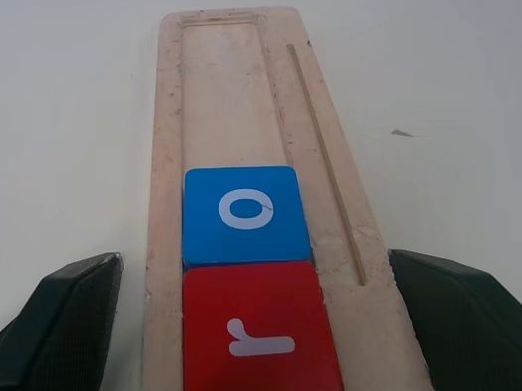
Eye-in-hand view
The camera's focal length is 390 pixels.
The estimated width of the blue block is 2.9 cm.
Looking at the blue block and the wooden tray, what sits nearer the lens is the blue block.
